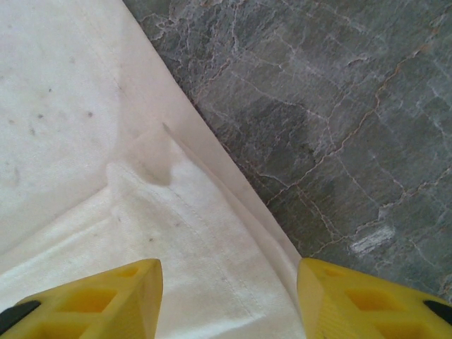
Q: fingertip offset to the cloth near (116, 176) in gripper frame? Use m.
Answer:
I'd say 0.050m left, 0.015m up and 0.040m forward.
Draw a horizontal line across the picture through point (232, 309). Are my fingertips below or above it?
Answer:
The fingertips appear above point (232, 309) in the picture.
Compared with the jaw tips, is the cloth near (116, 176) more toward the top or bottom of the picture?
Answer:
The cloth near (116, 176) is closer to the top edge than the jaw tips.
